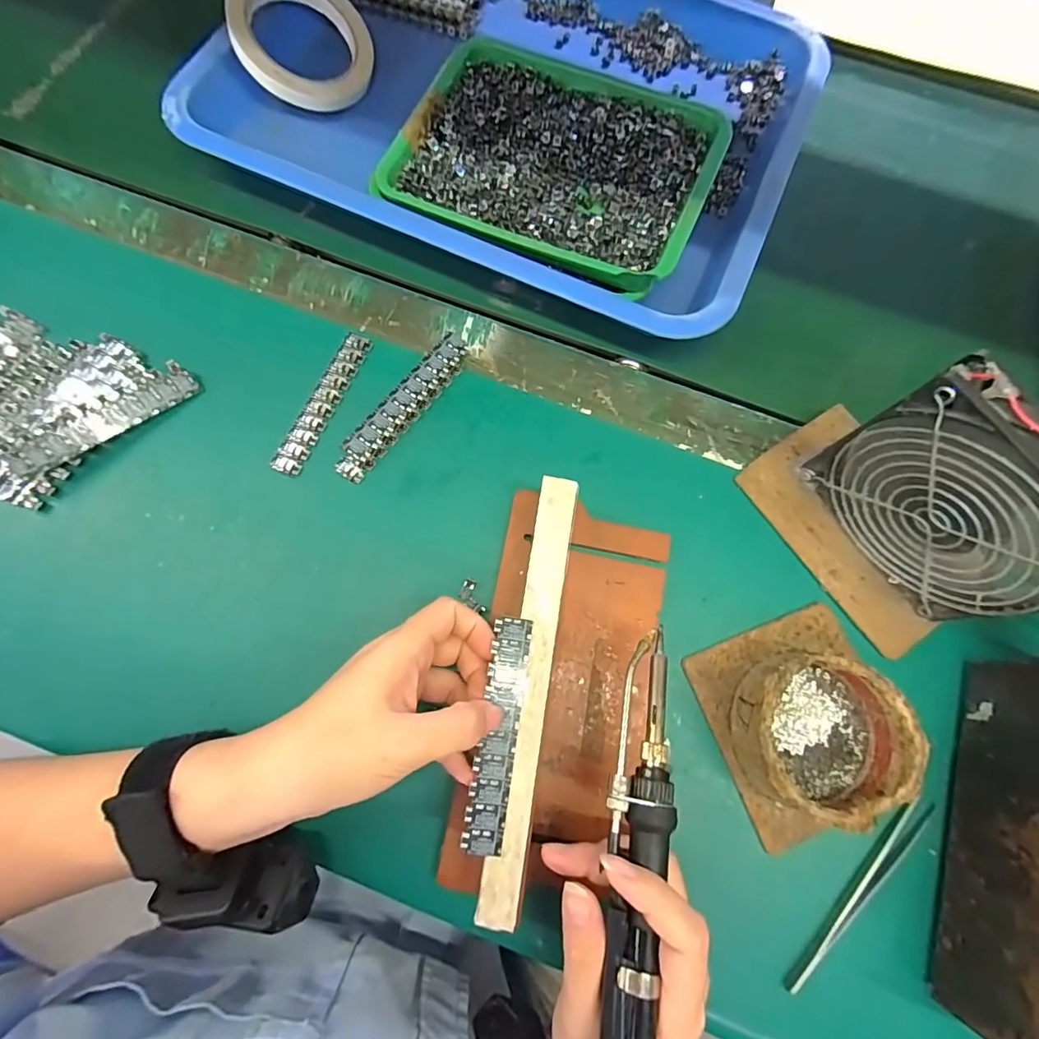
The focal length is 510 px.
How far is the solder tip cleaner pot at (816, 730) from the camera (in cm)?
27.6
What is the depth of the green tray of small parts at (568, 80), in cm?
37.6
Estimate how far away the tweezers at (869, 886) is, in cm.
27.3
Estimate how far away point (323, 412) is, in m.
0.34
